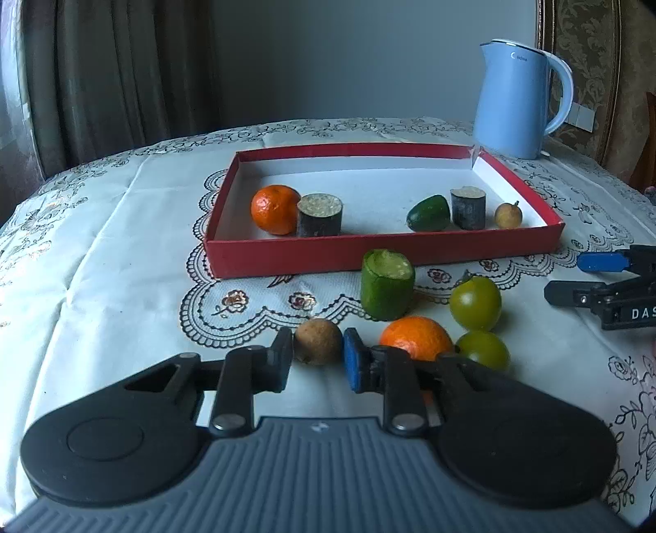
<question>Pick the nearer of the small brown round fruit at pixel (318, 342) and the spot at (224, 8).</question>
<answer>small brown round fruit at pixel (318, 342)</answer>
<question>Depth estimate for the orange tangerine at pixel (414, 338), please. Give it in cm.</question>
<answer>13.1</answer>
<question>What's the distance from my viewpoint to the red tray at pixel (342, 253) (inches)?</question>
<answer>8.0</answer>
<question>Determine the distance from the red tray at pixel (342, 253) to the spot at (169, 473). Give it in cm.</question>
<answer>17.3</answer>
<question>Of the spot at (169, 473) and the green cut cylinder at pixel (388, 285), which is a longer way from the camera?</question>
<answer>green cut cylinder at pixel (388, 285)</answer>
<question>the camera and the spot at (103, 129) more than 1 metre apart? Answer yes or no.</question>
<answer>no</answer>
